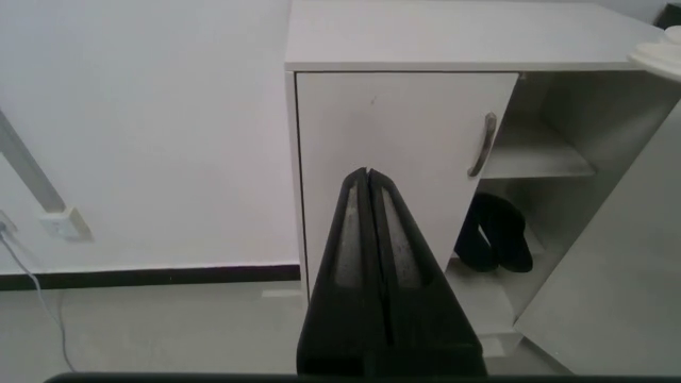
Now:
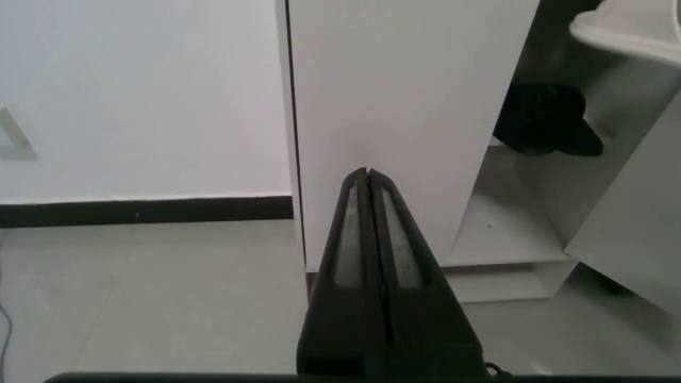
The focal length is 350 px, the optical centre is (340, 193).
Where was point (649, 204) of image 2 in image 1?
[565, 308]
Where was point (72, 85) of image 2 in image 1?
[129, 194]
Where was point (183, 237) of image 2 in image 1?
[209, 297]
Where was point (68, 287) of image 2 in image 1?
[119, 341]
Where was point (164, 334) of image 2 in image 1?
out of view
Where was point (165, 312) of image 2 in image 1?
[199, 364]
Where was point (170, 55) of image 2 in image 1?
[207, 176]
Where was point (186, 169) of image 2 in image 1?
[214, 246]
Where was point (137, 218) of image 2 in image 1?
[171, 280]
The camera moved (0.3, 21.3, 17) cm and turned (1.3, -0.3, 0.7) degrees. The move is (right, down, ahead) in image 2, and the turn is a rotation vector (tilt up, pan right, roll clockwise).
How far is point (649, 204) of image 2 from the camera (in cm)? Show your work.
Match in image 1: (565, 308)
Lens distortion: small
With the camera's turn undone = (565, 308) rotated by (-1.3, 0.3, -0.7) degrees = (571, 314)
Shift in y = 314 - 204 = 110 px
Pixels from centre = 314 - 193 = 121 px
Depth = (focal length * move down - pixels from centre * move ahead) / shift = (350 * 21.3 - 121 * 17) / 110 = (7455 - 2057) / 110 = 5398 / 110 = 49.1 cm
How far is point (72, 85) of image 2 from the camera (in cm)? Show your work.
Match in image 1: (129, 194)
Lens distortion: small
With the camera's turn undone = (129, 194) rotated by (-1.3, 0.3, -0.7) degrees = (131, 204)
Shift in y = 204 - 85 = 119 px
Pixels from centre = 204 - 193 = 11 px
Depth = (focal length * move down - pixels from centre * move ahead) / shift = (350 * 21.3 - 11 * 17) / 119 = (7455 - 187) / 119 = 7268 / 119 = 61.1 cm
